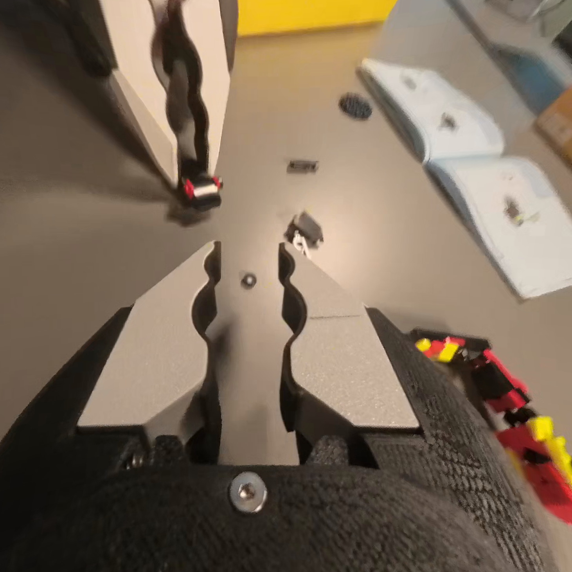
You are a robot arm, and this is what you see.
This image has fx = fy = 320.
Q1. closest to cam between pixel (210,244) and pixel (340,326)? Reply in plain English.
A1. The nearer one is pixel (340,326).

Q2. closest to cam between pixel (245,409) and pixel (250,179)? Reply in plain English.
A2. The nearer one is pixel (245,409).

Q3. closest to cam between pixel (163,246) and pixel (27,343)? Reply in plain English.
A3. The nearer one is pixel (27,343).

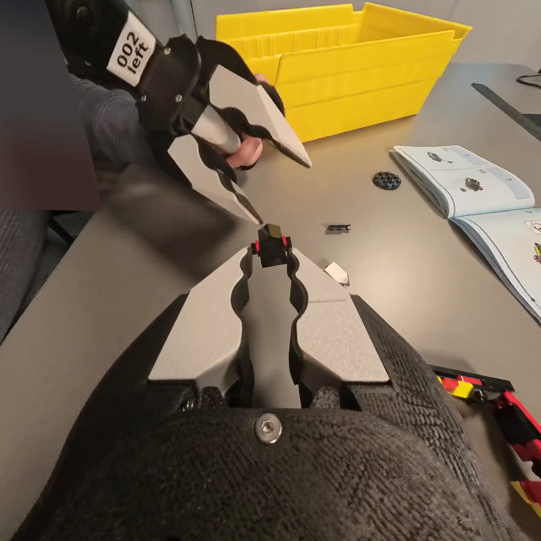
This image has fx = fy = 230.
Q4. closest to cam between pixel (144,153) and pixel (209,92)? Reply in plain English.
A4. The nearer one is pixel (209,92).

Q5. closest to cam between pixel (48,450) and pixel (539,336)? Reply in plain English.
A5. The nearer one is pixel (48,450).

